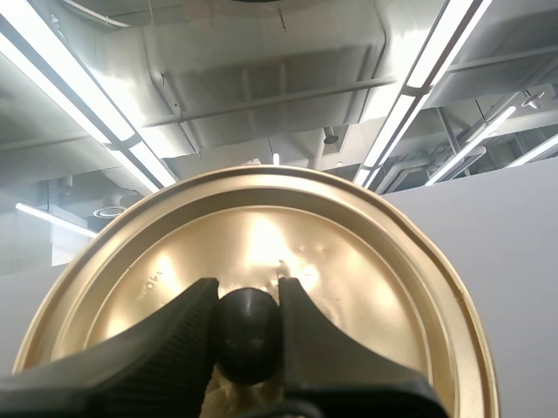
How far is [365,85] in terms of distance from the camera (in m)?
2.303

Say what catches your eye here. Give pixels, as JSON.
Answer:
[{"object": "lid", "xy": [357, 279]}]

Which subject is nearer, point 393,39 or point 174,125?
point 393,39

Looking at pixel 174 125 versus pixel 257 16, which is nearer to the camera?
pixel 257 16

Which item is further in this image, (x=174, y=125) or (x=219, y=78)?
(x=174, y=125)

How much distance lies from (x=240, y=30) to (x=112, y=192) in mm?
2401

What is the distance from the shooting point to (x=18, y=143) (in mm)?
2198

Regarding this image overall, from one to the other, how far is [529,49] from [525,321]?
8.564 ft

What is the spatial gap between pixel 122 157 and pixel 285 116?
1157mm

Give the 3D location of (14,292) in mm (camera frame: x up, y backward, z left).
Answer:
(-104, -413, 333)

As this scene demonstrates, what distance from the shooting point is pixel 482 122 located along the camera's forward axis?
12.424 feet

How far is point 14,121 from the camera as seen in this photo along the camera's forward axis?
2.005 metres

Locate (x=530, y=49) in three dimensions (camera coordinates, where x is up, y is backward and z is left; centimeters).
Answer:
(105.4, -222.1, -162.1)

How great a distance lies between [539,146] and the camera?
144.89 inches

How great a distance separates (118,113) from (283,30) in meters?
1.008

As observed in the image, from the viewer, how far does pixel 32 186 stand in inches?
117.09

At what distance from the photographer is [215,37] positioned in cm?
170.7

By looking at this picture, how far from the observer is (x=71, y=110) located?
1753 millimetres
